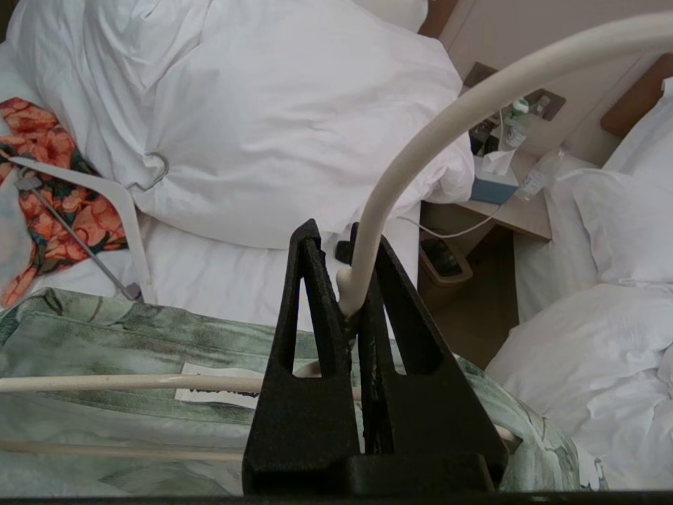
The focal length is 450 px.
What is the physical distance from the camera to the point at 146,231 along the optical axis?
912 millimetres

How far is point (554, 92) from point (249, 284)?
1311mm

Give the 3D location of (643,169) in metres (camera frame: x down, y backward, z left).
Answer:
(-0.264, -1.497, -0.970)

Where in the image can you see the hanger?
(136, 381)

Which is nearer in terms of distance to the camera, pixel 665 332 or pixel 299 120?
pixel 299 120

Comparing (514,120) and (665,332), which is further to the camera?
(514,120)

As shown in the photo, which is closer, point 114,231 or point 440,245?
point 114,231

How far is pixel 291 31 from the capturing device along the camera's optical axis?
88.4cm

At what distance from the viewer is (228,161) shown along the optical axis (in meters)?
0.848

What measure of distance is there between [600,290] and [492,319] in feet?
1.935

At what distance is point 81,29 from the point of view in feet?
2.999

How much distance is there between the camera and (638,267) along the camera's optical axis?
1211mm

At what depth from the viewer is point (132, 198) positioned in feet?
2.842

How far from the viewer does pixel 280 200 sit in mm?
887

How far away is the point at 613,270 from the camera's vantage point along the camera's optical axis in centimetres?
123.1

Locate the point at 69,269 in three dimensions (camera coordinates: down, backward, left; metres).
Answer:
(0.032, -0.817, 0.502)

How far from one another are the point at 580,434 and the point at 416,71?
0.851m

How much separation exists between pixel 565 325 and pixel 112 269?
1.044 m
